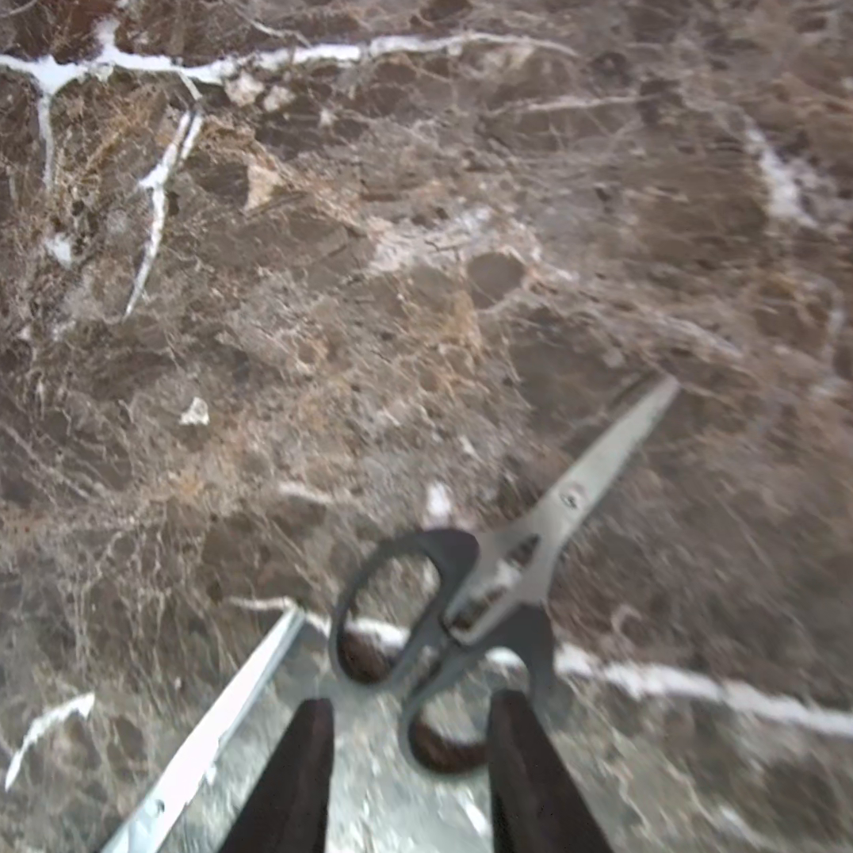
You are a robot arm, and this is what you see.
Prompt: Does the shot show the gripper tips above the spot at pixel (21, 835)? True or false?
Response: True.

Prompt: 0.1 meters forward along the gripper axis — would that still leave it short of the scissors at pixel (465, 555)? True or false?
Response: False.

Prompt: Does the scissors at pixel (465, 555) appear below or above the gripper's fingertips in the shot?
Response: Above.

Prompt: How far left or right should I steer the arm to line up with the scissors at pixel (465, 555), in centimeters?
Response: 1.8 centimeters to the right.

